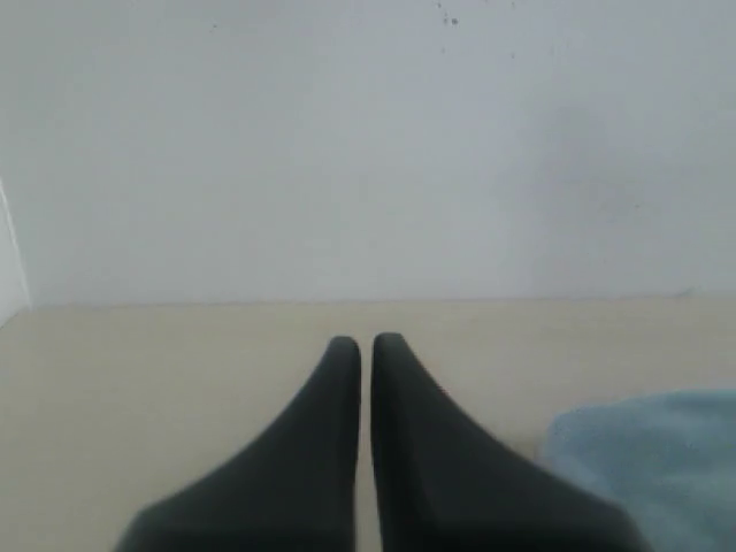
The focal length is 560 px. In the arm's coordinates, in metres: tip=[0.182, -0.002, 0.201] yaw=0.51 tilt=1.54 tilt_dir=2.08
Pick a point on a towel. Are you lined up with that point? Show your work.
Towel: pixel (656, 460)
Spot straight below the gripper: below the image
Error right in the image ≈ 0.198 m
Error up in the image ≈ 0.215 m
Image right, in the arm's axes = (cos(yaw), sin(yaw)) = (cos(0.51), sin(0.51)) = (0.873, 0.488)
Image up, in the arm's axes = (-sin(yaw), cos(yaw)) = (-0.488, 0.873)
Move = error right × image right + error up × image up = 0.198 × (0.873, 0.488) + 0.215 × (-0.488, 0.873) = (0.068, 0.284) m
Goal = tip + move = (0.182, -0.002) + (0.068, 0.284) = (0.250, 0.282) m
Length of the move = √(0.068² + 0.284²) = 0.292 m
Lined up (within 0.02 m)? 0.292 ≥ 0.02, so no
